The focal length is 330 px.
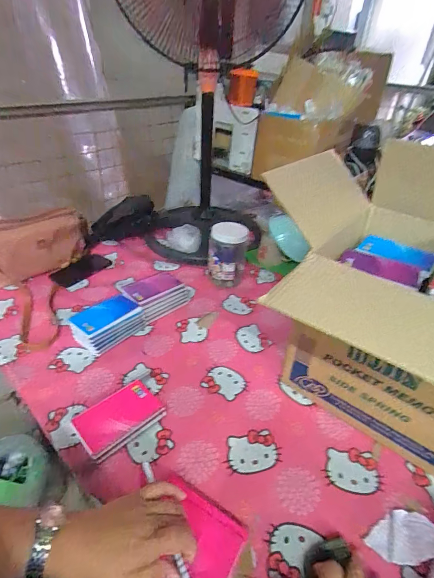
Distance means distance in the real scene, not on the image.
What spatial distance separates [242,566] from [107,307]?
52.0cm

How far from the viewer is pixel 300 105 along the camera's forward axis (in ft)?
3.584

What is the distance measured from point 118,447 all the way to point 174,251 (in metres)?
0.629

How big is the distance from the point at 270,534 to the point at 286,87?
1.203 m

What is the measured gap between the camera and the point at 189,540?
0.329 m

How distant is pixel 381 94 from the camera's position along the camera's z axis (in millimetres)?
1537

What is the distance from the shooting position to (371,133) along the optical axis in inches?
55.39

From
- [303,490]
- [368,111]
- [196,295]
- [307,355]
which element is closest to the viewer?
[303,490]

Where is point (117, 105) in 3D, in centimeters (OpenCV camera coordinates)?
(-30.6, -56.7, 102.7)

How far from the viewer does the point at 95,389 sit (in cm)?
62.3

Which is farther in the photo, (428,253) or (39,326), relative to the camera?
(39,326)

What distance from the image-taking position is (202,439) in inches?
21.81

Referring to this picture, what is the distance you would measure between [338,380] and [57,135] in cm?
102.3

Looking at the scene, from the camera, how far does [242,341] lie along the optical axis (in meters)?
0.758

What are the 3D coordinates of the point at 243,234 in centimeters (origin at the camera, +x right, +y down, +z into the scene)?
(7.0, -14.1, 86.8)

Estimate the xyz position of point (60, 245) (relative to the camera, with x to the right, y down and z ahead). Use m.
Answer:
(-0.410, -0.113, 0.870)

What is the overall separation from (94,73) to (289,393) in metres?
1.862

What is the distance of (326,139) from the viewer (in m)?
1.117

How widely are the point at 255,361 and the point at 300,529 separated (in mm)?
311

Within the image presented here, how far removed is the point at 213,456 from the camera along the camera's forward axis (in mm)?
534

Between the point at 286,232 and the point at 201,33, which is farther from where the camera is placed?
the point at 286,232

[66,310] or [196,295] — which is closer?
[66,310]

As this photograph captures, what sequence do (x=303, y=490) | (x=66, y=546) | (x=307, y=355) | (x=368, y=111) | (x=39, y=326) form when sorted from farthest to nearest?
(x=368, y=111), (x=39, y=326), (x=307, y=355), (x=303, y=490), (x=66, y=546)
